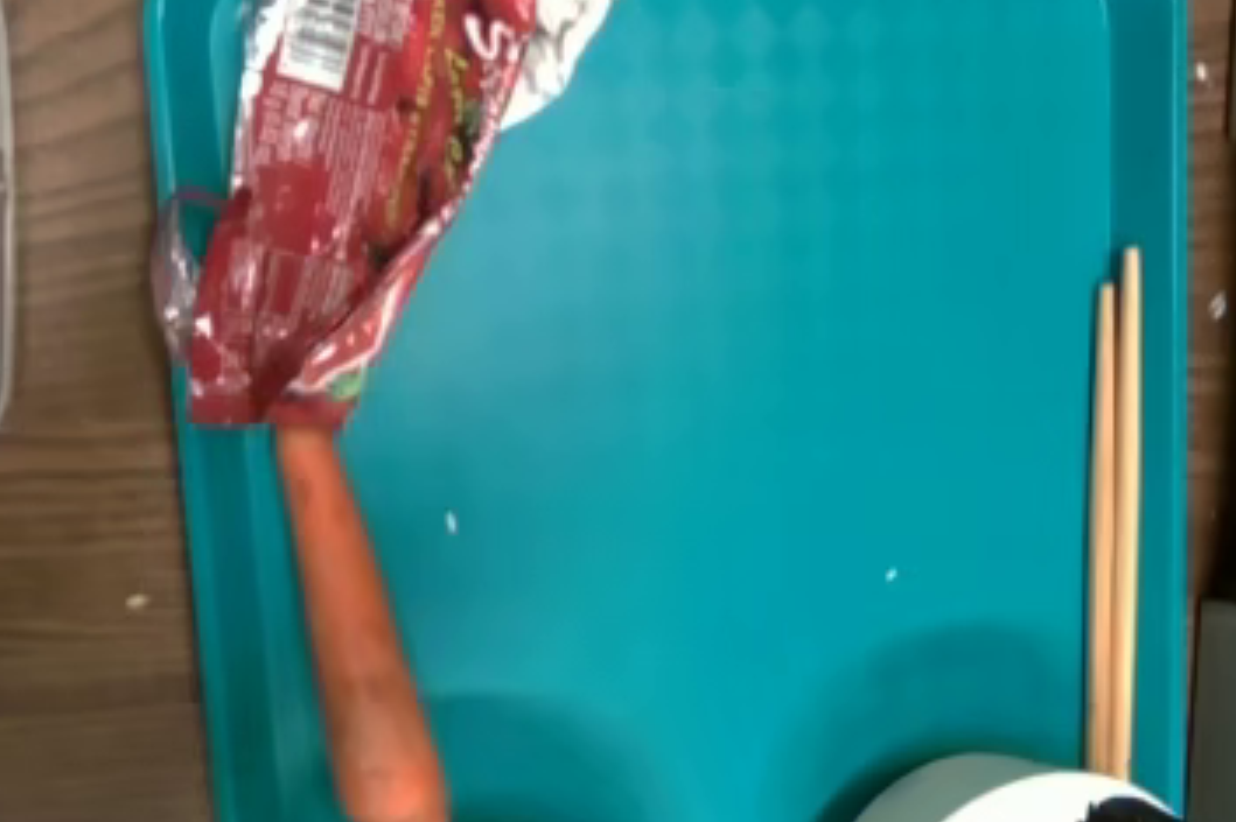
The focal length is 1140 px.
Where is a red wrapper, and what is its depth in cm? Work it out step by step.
Location: (407, 15)
Edge pixels: (237, 154), (454, 211)
Size in pixels = √((454 − 237)² + (211 − 154)²) = 224 px
Real size ≈ 5.9 cm
Depth = focal length × real size ÷ size in pixels = 1140 × 5.9 ÷ 224 = 30.0 cm
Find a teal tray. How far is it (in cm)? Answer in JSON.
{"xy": [726, 397], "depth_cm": 34.1}
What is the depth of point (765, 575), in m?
0.35
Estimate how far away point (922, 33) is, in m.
0.34
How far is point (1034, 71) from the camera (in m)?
0.35
